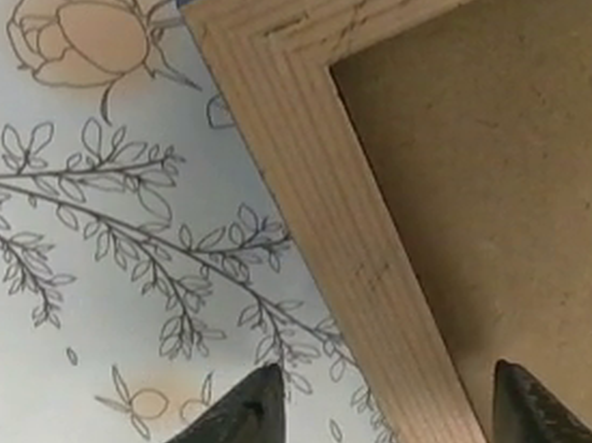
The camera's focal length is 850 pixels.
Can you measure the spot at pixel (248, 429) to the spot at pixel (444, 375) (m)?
Roughly 0.050 m.
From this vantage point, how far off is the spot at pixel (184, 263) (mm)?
Roughly 147 mm.
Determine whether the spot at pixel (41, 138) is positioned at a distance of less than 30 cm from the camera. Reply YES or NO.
YES.
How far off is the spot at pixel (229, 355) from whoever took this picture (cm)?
Roughly 15.6 cm.
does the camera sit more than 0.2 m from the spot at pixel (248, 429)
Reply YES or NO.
NO.
